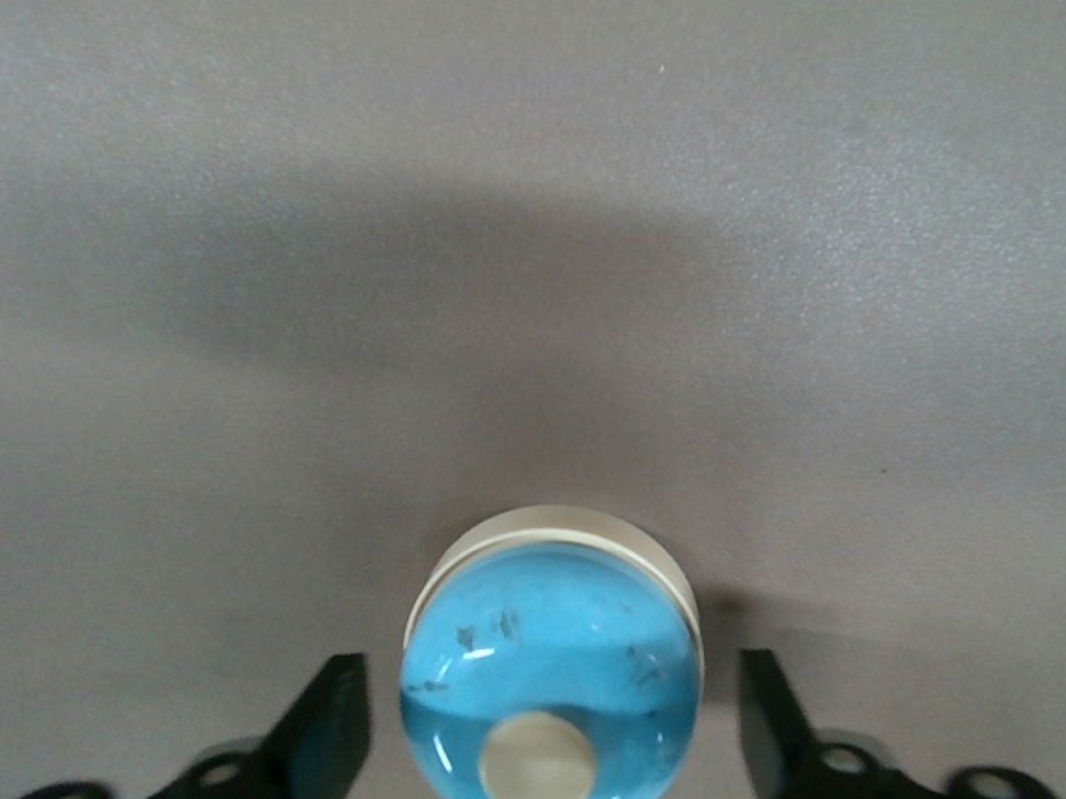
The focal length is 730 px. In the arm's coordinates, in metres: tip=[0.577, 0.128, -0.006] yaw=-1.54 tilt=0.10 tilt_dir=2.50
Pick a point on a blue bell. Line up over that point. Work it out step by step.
Blue bell: pixel (551, 708)
Where the gripper would land: (552, 672)
Error right in the image ≈ 0.005 m
Error up in the image ≈ 0.017 m (as if seen from straight overhead; perspective puts the point's pixel below the landing spot)
Image right, in the arm's axes = (cos(yaw), sin(yaw)) = (cos(-1.54), sin(-1.54)) = (0.031, -1.000)
Image up, in the arm's axes = (-sin(yaw), cos(yaw)) = (1.000, 0.031)
Move = error right × image right + error up × image up = 0.005 × (0.031, -1.000) + 0.017 × (1.000, 0.031) = (0.017, -0.004) m
Goal = tip + move = (0.577, 0.128) + (0.017, -0.004) = (0.594, 0.124) m
Distance to move = √(0.017² + (-0.004)²) = 0.017 m
Lined up already (within 0.02 m)? 0.017 < 0.02, so yes
